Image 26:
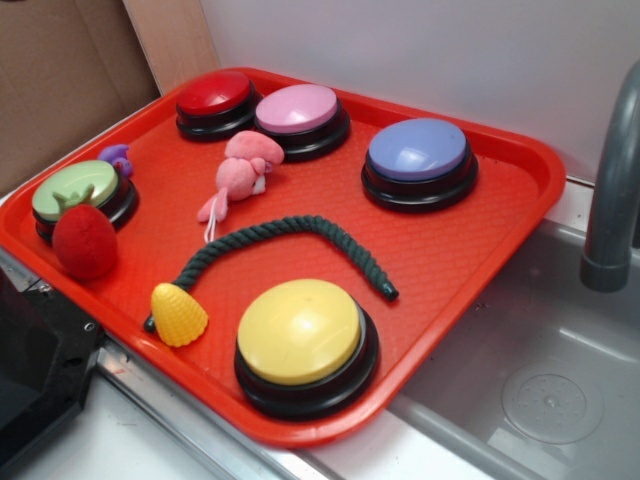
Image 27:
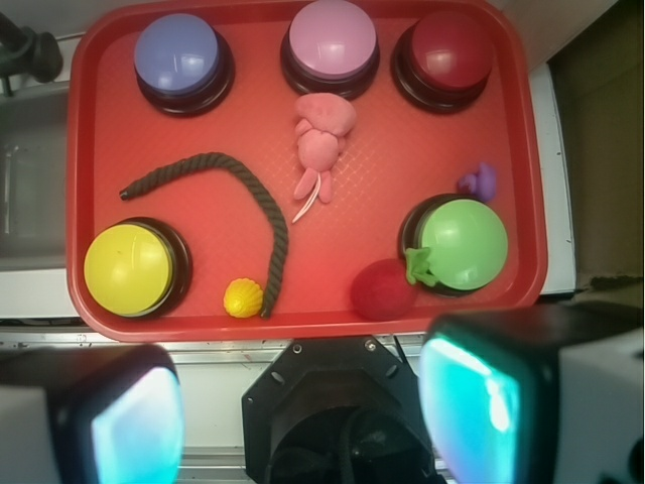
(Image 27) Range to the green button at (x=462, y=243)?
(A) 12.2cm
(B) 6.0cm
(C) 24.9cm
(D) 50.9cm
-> C
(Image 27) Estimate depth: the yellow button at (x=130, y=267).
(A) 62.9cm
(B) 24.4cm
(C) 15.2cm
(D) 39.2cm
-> B
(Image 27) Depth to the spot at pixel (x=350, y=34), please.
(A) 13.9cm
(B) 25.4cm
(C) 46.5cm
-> B
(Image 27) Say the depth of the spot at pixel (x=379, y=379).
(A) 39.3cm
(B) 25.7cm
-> B
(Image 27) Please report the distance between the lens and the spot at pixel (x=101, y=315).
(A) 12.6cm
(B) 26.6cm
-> B
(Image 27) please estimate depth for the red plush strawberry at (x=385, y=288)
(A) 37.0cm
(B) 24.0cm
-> B
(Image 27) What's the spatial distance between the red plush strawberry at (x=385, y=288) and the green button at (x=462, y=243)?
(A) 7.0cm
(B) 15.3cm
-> A
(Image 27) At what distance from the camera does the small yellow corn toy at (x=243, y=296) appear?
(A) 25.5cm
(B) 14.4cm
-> A
